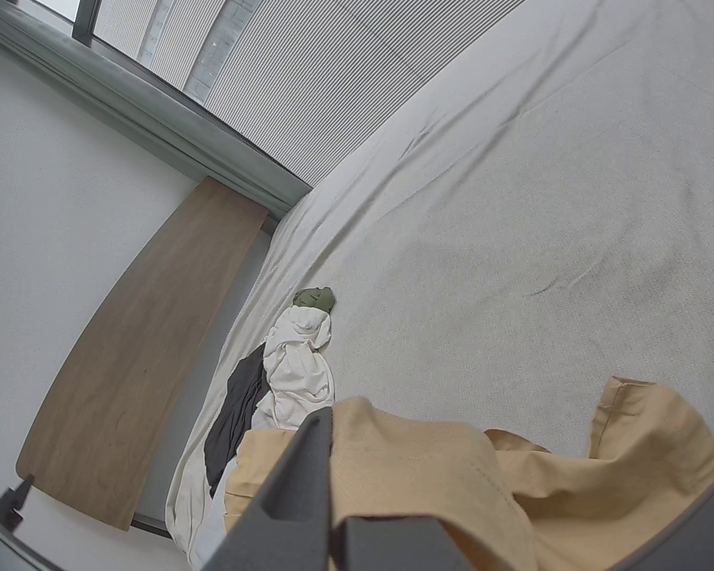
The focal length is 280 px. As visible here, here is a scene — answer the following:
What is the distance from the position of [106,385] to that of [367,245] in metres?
0.915

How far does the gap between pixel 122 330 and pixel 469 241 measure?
105.7 cm

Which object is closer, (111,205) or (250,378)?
(250,378)

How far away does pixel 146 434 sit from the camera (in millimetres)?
690

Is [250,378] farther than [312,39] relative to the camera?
No

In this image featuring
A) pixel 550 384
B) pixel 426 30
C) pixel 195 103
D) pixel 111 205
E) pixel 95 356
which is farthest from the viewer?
pixel 195 103

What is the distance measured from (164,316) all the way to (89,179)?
0.768 m

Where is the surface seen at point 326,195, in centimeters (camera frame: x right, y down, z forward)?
(-11.5, -34.0, 102.7)

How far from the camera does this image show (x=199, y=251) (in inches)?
42.88

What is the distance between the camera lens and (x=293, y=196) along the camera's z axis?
135.0 cm

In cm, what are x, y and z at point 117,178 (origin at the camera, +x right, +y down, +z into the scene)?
(-112.3, -48.8, 98.4)

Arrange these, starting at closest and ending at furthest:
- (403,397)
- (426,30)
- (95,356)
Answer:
(403,397)
(95,356)
(426,30)

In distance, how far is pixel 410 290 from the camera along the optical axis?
0.397m

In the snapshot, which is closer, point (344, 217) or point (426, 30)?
point (344, 217)

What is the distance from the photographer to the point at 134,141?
1.096 m

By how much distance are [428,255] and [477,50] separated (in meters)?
0.757

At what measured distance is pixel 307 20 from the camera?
0.833 meters

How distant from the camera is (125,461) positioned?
0.612 meters

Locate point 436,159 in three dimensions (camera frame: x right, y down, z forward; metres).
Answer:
(0.160, -0.245, 0.517)

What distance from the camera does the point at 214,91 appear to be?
1.066 meters

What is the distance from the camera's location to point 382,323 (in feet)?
1.334

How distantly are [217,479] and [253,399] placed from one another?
0.606 ft

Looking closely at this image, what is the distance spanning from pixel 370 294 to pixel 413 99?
80.3cm
